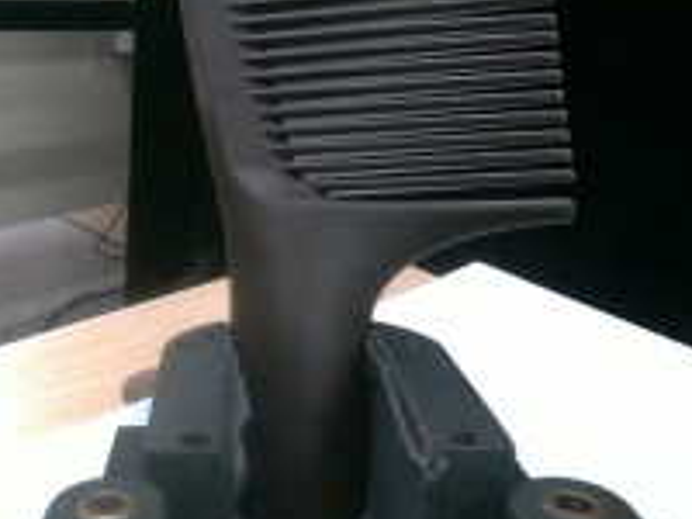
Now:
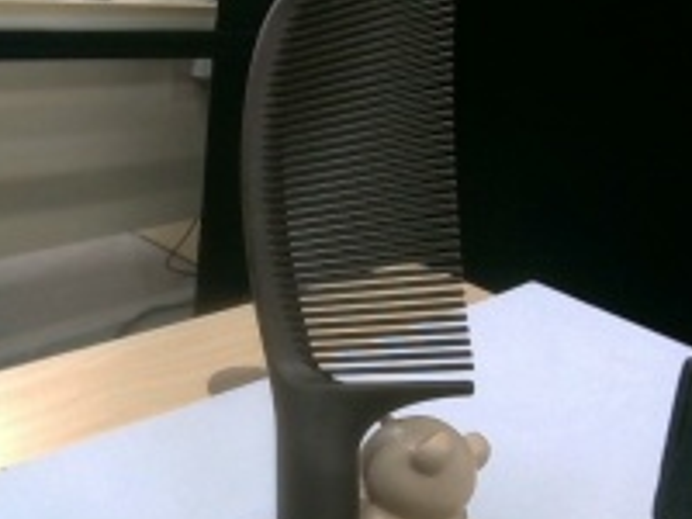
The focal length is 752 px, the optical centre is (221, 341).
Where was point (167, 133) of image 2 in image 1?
[91, 111]
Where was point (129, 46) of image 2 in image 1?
[42, 16]
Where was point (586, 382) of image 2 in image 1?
[541, 371]
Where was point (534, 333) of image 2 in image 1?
[483, 319]
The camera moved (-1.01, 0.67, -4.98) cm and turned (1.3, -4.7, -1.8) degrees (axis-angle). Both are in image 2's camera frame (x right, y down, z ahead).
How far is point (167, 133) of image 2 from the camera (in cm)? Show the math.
Match in image 1: (91, 111)
Lens distortion: small
With the camera's turn undone = (91, 111) rotated by (-1.3, 4.7, 1.8) degrees = (161, 129)
Parallax in x = 161 - 167 = -6 px, too small to triangulate
Estimated depth: about 161.3 cm
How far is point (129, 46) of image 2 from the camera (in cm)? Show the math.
Match in image 1: (42, 16)
Lens distortion: small
With the camera's turn undone = (42, 16) rotated by (-1.3, 4.7, 1.8) degrees = (117, 36)
Parallax in x = 117 - 129 = -12 px
Pixels from centre = 117 - 221 = -104 px
Depth = (focal length * move right - pixels from centre * move ahead) / parallax = (752 * (-1.01) - (-104) * (-4.98)) / (-12) = (-759.52 - 517.92) / (-12) = -1277.44 / (-12) = 106.5 cm
